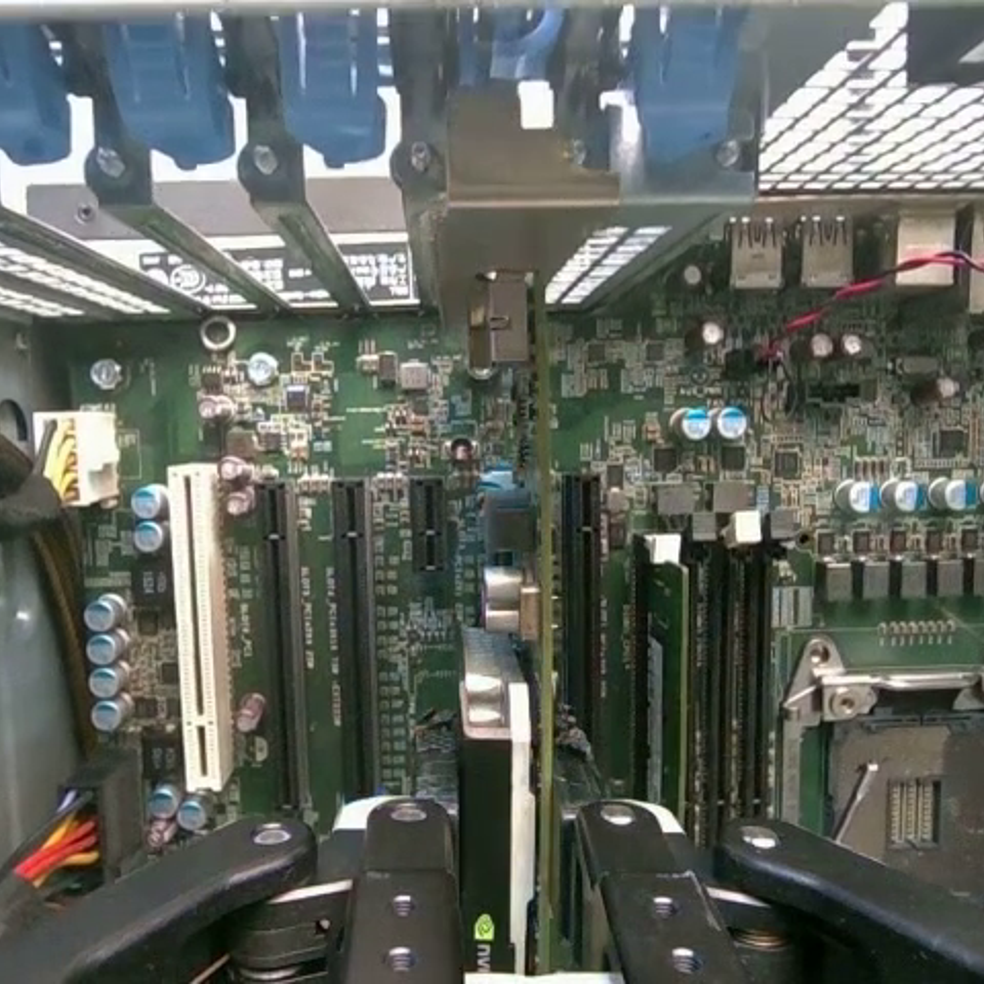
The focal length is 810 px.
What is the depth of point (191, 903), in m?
0.08
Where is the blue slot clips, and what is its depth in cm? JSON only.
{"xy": [173, 91], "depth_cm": 9.2}
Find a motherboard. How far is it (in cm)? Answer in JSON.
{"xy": [316, 408], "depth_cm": 21.7}
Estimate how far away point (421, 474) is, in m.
0.22
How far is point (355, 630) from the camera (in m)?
0.22
